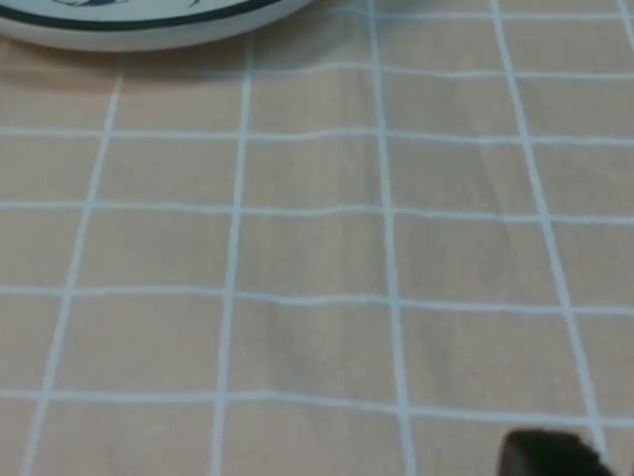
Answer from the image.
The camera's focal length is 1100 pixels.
Question: How far does pixel (542, 196) lie from the point of view of this shot in millimeters?
Answer: 364 millimeters

Question: depth of pixel (364, 452)
Measure in millimeters.
Answer: 286 millimeters

Question: what is distance of pixel (237, 347) to the camera
Measure in millimeters.
Answer: 310 millimeters

Question: Pixel (414, 46) — depth in millimeters?
Answer: 428 millimeters

Question: Estimate the distance between the camera and pixel (167, 88). Measure in millimeters.
Answer: 404 millimeters

Question: Next, the distance between pixel (364, 452) and pixel (588, 211). Measure in millimeters.
Answer: 121 millimeters

Question: Pick the farther one: pixel (588, 211) or pixel (205, 460).
Answer: Pixel (588, 211)

Question: In the actual world, pixel (205, 460) is how far from pixel (237, 347) in millimeters?
Answer: 39 millimeters

